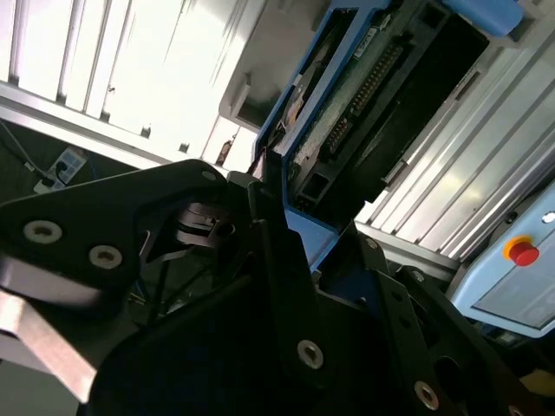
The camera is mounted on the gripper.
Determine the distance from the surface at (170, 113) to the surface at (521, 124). Looks like 38cm.
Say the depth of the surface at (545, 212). 39cm, roughly.
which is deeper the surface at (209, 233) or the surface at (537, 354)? The surface at (537, 354), I'd say.
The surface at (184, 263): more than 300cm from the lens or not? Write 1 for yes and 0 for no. 0
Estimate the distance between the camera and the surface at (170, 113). 34cm, roughly.
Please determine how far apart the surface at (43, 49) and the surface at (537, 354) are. Around 242cm.
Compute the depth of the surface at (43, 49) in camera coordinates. About 30cm.
